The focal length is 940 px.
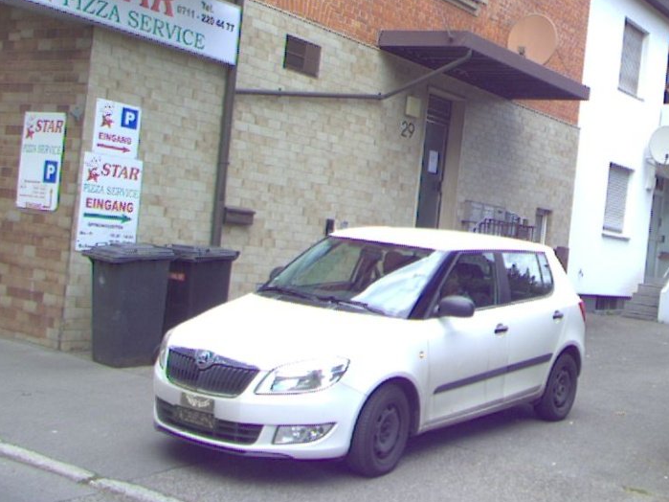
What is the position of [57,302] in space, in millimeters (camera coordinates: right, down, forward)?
(-2530, 466, 9510)

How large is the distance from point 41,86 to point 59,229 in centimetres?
139

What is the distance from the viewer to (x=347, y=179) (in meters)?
12.2

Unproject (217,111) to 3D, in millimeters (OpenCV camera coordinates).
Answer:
(-1195, -1429, 10549)

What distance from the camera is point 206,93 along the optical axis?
10.4 metres

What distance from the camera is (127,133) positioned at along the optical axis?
9.78 metres

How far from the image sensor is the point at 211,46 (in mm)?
10219

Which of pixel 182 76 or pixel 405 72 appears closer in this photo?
pixel 182 76

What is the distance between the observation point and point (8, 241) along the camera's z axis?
10069mm

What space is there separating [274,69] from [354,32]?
5.07 ft

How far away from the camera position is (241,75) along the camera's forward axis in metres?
10.8

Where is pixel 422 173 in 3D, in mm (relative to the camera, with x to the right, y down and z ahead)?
(1276, -1056, 13418)

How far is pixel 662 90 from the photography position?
66.0 ft

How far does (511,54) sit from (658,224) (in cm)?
1044

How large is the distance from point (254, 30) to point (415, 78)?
9.90ft

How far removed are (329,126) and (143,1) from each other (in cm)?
306

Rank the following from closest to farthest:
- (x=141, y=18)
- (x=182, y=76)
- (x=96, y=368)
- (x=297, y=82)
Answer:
(x=96, y=368), (x=141, y=18), (x=182, y=76), (x=297, y=82)

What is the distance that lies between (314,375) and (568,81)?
30.0ft

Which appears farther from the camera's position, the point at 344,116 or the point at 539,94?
the point at 539,94

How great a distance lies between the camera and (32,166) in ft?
32.4

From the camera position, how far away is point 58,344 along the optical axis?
9.45 metres

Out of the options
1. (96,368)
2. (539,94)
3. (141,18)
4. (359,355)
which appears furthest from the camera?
(539,94)

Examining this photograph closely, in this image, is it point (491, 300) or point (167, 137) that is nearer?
point (491, 300)
